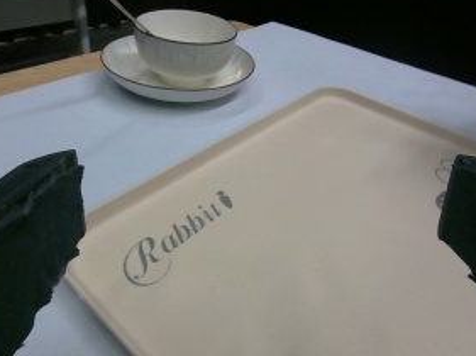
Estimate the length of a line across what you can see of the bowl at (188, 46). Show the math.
Physical size ~ 10.3 cm
Edge pixels: (136, 44), (232, 52)
Size in the image = sqrt((232 - 136)**2 + (52 - 44)**2) = 96 px
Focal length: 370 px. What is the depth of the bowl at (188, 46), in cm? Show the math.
Depth = focal length * physical size / size in the image = 370 * 10.3 / 96 = 39.7 cm
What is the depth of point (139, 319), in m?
0.201
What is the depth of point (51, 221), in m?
0.076
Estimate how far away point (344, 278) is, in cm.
23.9
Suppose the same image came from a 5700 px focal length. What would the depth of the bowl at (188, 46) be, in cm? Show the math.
Depth = focal length * physical size / size in the image = 5700 * 10.3 / 96 = 611.6 cm
